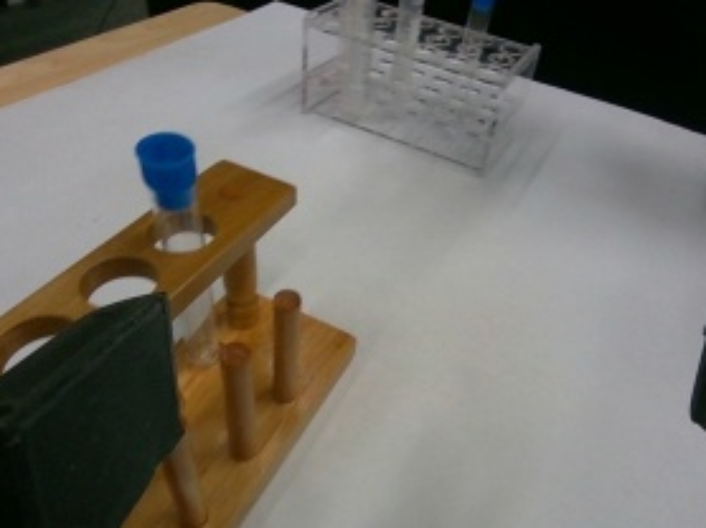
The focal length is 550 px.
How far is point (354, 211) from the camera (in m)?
0.35
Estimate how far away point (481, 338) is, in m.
0.28
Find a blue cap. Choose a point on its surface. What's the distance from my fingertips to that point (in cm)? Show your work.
Where the fingertips would meet: pixel (430, 334), depth ≈ 11.4 cm
Blue cap: pixel (163, 151), depth ≈ 15.9 cm
Forward = object depth − fingertip depth = 15.9 − 11.4 = 4.5 cm
Right of the fingertips ≈ -7.3 cm
Down from the fingertips ≈ -5.0 cm
Straight-line distance = √(forward² + right² + down²) = √(4.5² + (-7.3)² + (-5.0)²) = 9.9 cm
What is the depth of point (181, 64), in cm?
47.1
